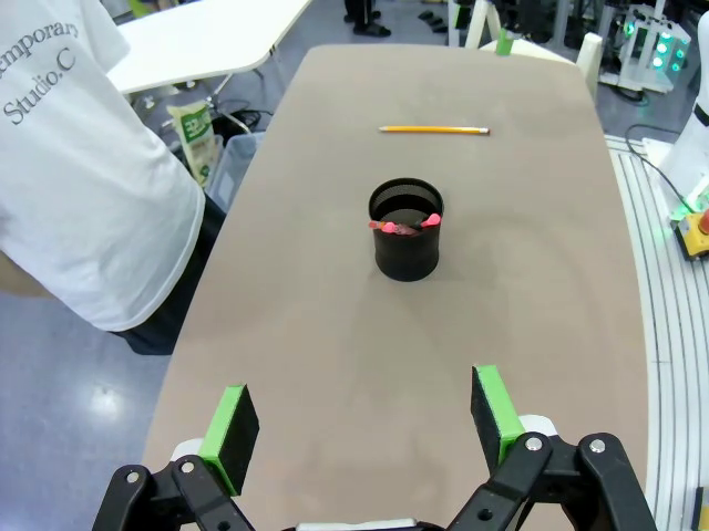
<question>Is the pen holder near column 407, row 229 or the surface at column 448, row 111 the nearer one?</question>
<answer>the pen holder near column 407, row 229</answer>
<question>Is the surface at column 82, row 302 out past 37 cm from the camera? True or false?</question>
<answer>true</answer>
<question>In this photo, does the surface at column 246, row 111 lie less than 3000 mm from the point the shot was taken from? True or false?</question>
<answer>true</answer>
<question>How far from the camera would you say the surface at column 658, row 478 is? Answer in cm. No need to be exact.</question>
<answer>43 cm</answer>
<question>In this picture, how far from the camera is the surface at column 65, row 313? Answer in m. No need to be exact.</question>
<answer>1.68 m</answer>
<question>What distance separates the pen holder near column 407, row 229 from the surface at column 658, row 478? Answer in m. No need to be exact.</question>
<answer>0.54 m</answer>
